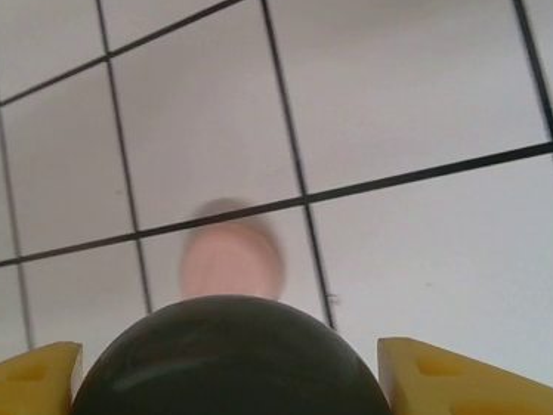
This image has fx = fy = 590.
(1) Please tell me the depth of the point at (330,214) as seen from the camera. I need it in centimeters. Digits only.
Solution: 25.6
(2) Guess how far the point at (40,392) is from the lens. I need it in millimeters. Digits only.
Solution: 73
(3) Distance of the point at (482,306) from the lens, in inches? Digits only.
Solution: 9.1
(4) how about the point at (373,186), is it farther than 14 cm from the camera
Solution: yes
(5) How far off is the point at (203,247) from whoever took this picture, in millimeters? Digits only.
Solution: 264
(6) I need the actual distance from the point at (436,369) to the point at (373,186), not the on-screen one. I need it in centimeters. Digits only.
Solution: 16.5
